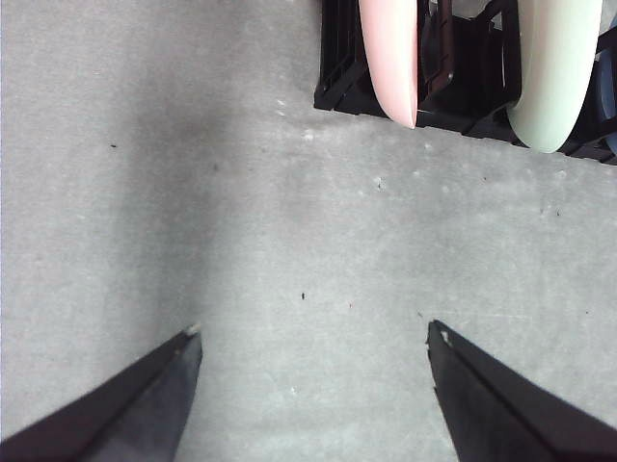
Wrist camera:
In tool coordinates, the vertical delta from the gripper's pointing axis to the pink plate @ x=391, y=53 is 8 cm up.
